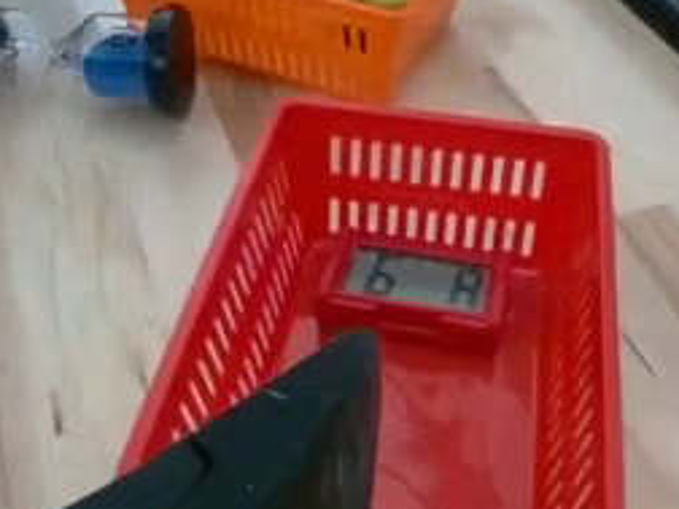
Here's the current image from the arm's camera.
Q1. From where this photo was taken, how far away is the spot at pixel <68, 378>?
A) 14.6 centimetres B) 29.3 centimetres
A1. B

Q2. What's the camera depth reading for the spot at pixel <243, 302>?
A) 57.9 centimetres B) 26.7 centimetres
A2. B

Q3. Of the spot at pixel <117, 49> and the spot at pixel <559, 364>, is the latter farther from the camera?
A) Yes B) No
A3. B

Q4. what is distance of the spot at pixel <66, 17> to the camera
A) 65.6 centimetres B) 44.2 centimetres
A4. B

